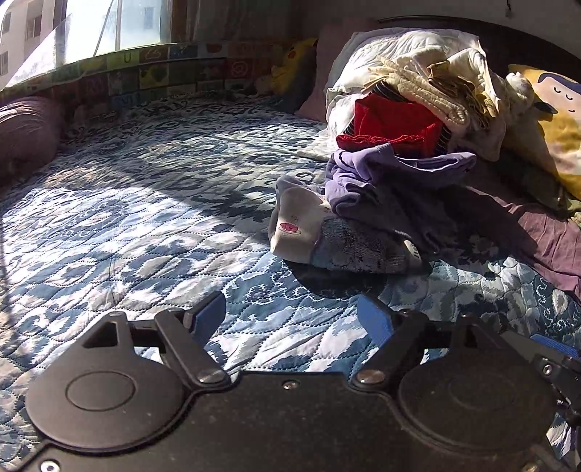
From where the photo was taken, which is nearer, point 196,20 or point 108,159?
point 108,159

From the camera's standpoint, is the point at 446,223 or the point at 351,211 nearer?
the point at 351,211

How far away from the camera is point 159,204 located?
0.452m

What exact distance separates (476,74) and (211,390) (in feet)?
2.327

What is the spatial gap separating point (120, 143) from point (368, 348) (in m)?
1.040

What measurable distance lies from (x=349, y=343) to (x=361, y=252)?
0.389ft

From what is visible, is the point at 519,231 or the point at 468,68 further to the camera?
the point at 468,68

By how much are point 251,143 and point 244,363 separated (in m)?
0.691

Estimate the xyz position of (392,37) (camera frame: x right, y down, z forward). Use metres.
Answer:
(0.299, -0.587, 0.610)

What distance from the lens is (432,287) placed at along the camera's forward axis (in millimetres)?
315

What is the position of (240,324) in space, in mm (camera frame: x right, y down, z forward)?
(-53, 91, 261)

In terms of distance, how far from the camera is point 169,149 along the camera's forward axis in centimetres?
73.6

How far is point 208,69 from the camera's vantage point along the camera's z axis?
1.292 m

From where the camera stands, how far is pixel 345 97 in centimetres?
69.1

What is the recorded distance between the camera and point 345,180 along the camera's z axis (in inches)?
15.94

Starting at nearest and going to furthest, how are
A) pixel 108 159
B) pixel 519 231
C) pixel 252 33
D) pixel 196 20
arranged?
pixel 519 231, pixel 108 159, pixel 196 20, pixel 252 33

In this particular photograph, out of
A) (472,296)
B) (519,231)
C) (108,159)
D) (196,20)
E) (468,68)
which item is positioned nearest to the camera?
(472,296)

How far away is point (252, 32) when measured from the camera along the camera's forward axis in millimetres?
1266

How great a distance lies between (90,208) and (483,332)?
0.598 metres

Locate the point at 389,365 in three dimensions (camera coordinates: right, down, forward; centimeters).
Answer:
(2.5, 3.3, 6.0)

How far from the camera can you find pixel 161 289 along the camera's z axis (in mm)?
287

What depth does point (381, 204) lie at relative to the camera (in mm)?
383

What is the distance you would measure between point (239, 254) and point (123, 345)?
291mm
